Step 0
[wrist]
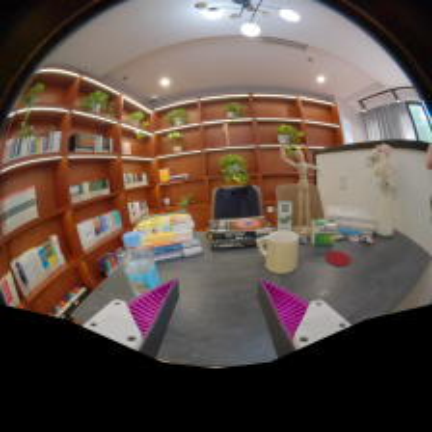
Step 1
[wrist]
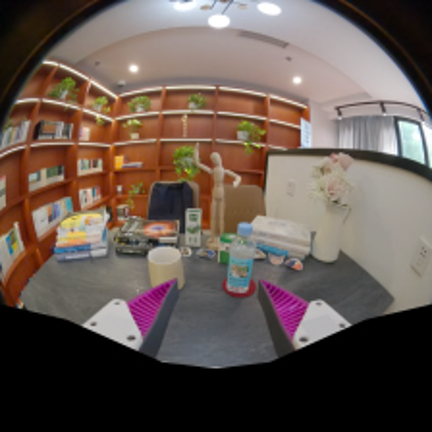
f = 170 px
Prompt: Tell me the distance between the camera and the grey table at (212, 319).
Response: 1.0 feet.

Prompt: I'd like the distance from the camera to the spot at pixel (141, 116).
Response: 6.8 feet.

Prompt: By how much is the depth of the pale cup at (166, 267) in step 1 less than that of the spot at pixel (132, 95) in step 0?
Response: 4.6 feet.

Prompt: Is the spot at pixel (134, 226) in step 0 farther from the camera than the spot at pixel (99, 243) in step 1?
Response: Yes.

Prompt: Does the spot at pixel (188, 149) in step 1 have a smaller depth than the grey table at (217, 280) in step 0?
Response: No.

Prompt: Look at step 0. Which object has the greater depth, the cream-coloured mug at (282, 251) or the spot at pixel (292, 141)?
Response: The spot at pixel (292, 141).

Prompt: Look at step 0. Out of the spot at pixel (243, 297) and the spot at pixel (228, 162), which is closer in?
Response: The spot at pixel (243, 297).

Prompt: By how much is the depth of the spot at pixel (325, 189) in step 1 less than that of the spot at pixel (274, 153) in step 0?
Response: 6.4 feet.

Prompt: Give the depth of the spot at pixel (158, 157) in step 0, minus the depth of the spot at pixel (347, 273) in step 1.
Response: 6.9 feet.

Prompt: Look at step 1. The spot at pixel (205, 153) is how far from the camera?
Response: 7.9 feet.

